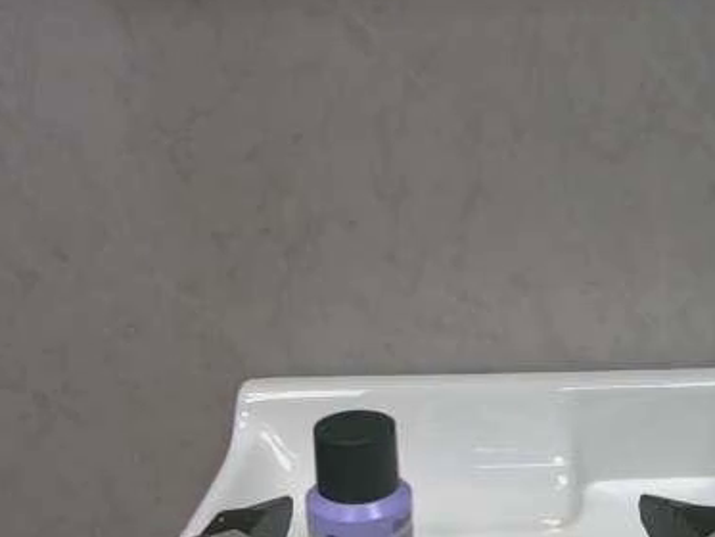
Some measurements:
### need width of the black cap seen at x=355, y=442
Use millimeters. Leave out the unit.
31

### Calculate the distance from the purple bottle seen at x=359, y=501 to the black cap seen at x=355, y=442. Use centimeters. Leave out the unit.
2.4

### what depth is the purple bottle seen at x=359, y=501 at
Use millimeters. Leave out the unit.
299

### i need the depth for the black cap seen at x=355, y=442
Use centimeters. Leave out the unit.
29.7

